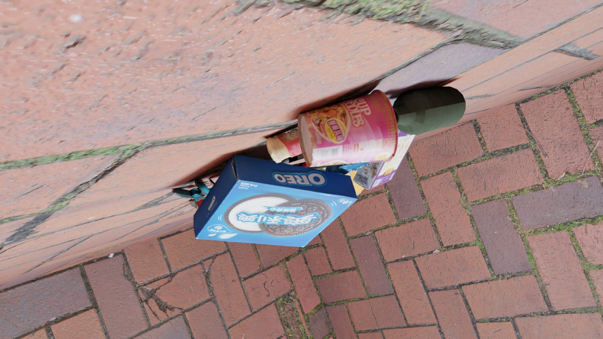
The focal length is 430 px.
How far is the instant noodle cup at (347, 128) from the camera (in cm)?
56.3
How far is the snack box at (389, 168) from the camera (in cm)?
88.0
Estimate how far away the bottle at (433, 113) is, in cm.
70.4
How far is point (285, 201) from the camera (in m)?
0.753
